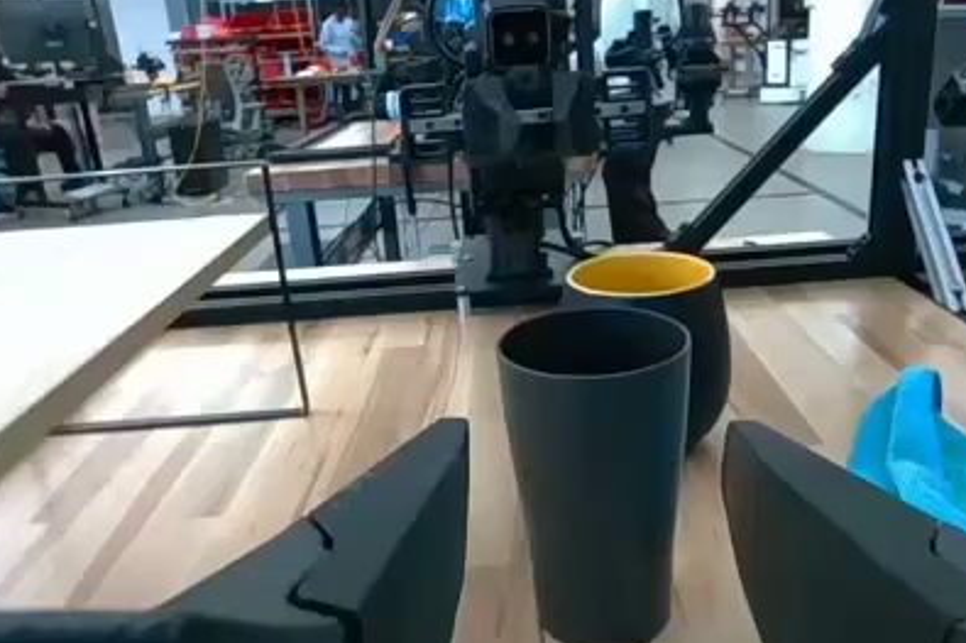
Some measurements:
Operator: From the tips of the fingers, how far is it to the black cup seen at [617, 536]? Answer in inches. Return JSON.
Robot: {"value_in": 8.2}
